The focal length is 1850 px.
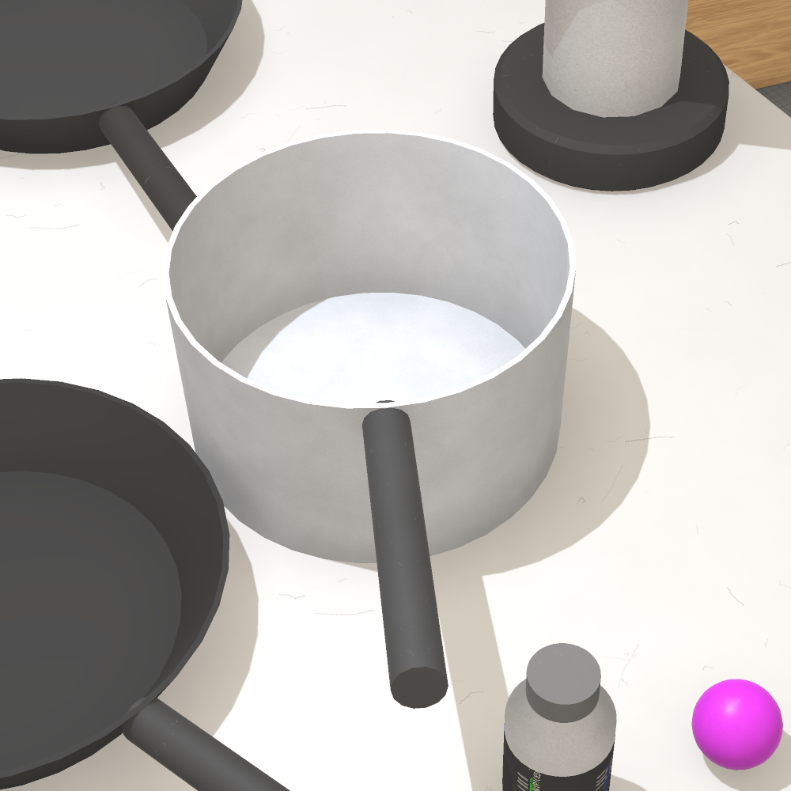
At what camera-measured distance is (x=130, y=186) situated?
1118 mm

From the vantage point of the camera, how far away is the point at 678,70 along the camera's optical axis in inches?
43.30

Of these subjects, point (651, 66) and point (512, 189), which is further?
point (651, 66)

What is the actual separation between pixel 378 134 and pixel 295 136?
0.629 ft

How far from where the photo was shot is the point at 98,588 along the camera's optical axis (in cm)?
90.2

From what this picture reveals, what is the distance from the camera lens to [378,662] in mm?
873

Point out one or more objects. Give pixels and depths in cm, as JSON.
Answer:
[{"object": "bottle", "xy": [559, 724], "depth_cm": 74.8}, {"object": "ball", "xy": [737, 724], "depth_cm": 80.2}]

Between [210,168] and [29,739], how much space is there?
41.4 cm

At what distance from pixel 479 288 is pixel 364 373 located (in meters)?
0.080

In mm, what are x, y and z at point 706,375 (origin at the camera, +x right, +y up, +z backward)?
(168, 11, -997)

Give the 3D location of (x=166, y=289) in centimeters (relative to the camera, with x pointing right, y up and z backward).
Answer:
(-11.0, 5.1, -88.5)

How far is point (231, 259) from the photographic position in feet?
3.204

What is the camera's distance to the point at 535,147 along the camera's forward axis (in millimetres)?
1099

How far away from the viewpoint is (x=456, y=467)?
872 mm

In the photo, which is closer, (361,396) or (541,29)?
(361,396)

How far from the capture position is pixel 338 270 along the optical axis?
1.028 metres

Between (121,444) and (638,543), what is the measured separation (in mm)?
264

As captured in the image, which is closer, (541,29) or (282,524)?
(282,524)
